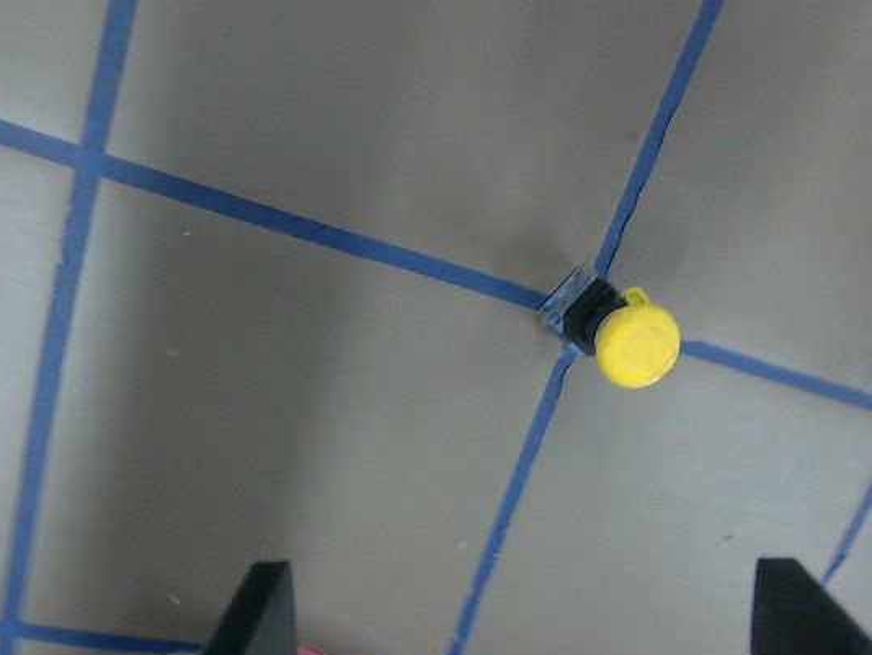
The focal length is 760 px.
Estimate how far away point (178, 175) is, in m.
0.329
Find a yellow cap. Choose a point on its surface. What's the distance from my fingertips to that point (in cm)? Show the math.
Where the fingertips would meet: at (522, 575), depth: about 15.9 cm
Yellow cap: at (637, 342), depth: about 32.3 cm
Forward = object depth - fingertip depth = 32.3 - 15.9 = 16.4 cm
Right of the fingertips: about 6.1 cm
Down from the fingertips: about -5.9 cm
Distance = sqrt(forward^2 + right^2 + down^2) = sqrt(16.4^2 + 6.1^2 + (-5.9)^2) = 18.5 cm
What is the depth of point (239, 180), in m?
0.335
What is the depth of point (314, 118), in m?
0.333
